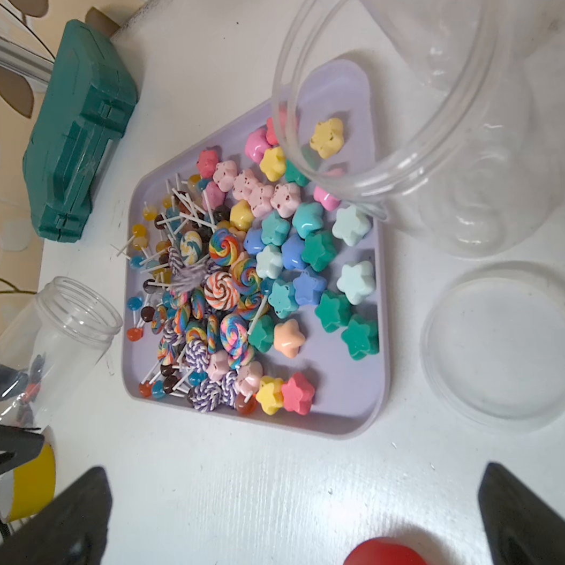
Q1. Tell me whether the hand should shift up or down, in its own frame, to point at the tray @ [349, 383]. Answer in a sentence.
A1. In the end effector's frame, pointing straight at the tray @ [349, 383] requires the gripper to move down.

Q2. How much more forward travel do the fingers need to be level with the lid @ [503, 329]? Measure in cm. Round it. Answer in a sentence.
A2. In the pointing direction, the distance still to close between the jaws and the lid @ [503, 329] is 8 centimetres.

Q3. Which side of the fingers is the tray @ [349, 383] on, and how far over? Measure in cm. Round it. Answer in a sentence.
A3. With respect to the gripper tips, the lateral displacement of the tray @ [349, 383] is 4 centimetres right.

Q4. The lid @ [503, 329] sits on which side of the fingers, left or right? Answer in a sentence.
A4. Relative to the end effector, the lid @ [503, 329] falls on the right.

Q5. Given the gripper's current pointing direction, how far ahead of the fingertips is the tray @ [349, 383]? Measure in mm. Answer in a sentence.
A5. Along the tool axis, the tray @ [349, 383] sits beyond the tool tip by 107 millimetres.

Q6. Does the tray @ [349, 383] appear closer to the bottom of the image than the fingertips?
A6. No.

